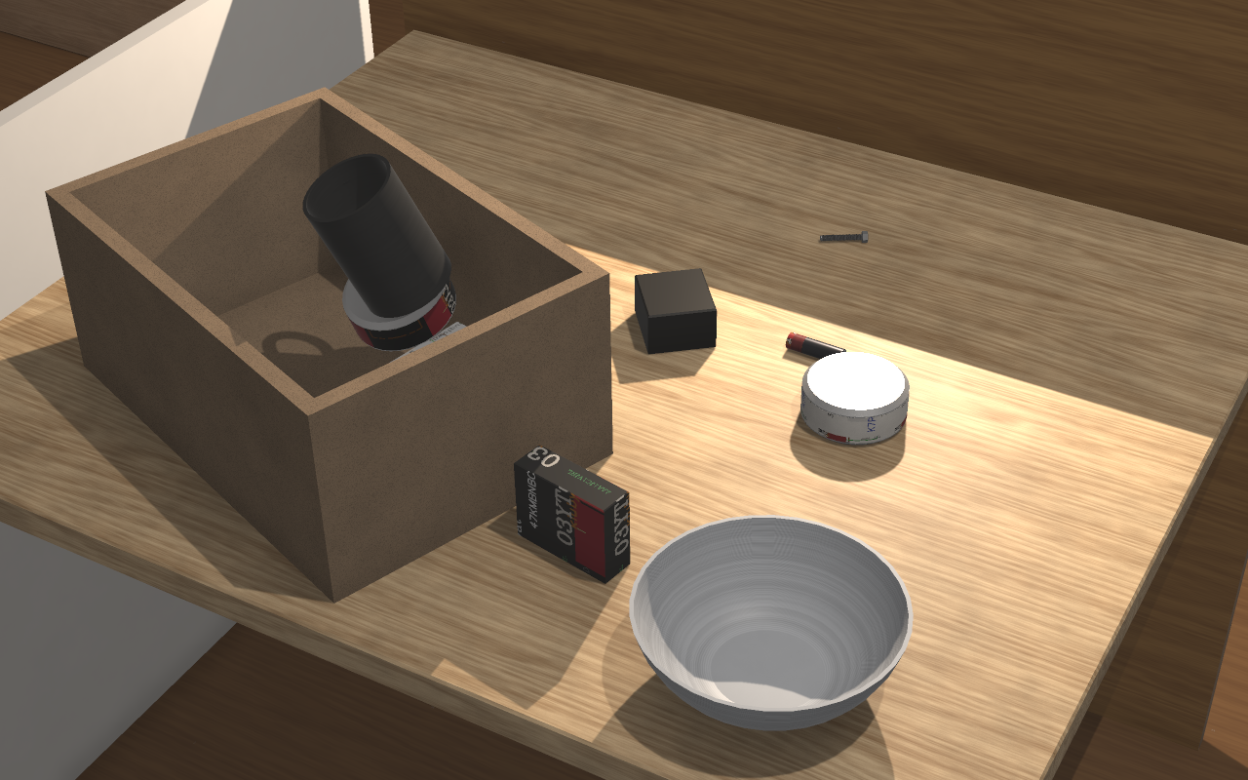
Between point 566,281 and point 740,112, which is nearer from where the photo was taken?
point 566,281

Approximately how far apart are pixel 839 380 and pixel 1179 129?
0.435 meters

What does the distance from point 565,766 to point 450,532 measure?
28.79 inches

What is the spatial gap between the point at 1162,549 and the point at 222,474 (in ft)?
2.312

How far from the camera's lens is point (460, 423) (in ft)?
4.504

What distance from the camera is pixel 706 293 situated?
1.611 m

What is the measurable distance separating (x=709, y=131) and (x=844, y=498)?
22.54 inches

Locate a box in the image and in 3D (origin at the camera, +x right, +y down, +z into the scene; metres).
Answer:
(572, 513), at (-0.037, 0.088, 1.369)

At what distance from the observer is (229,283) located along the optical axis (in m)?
1.650

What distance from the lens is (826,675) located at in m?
1.305

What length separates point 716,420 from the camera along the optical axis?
1538mm

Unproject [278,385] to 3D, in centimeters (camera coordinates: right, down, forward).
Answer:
(-23.4, -0.3, 129.8)

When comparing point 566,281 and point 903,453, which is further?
point 903,453

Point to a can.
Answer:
(854, 398)

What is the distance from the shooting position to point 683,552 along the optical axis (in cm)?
133.6

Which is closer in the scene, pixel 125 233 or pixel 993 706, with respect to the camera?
pixel 993 706

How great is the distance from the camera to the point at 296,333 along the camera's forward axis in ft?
5.365

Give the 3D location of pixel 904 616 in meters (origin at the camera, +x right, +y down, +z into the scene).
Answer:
(0.186, 0.151, 1.275)

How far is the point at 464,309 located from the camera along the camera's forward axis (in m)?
1.572
